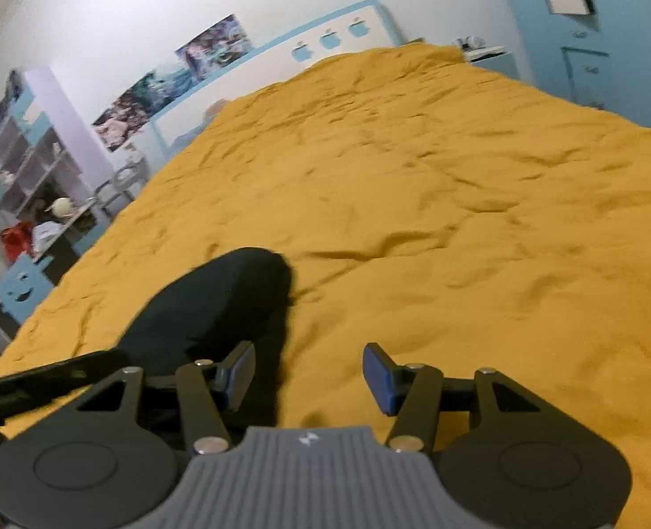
### For the spot at x=300, y=39 and the spot at x=210, y=172, whose distance to the camera is larger?
the spot at x=300, y=39

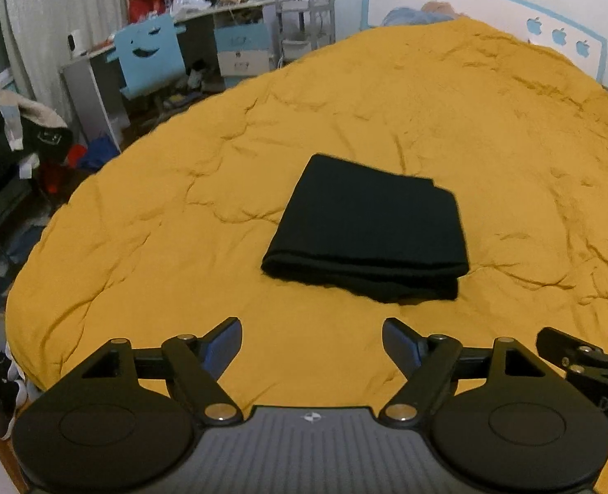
### For the spot at x=407, y=225 and the spot at x=406, y=1, whose distance to the camera is larger?
the spot at x=406, y=1

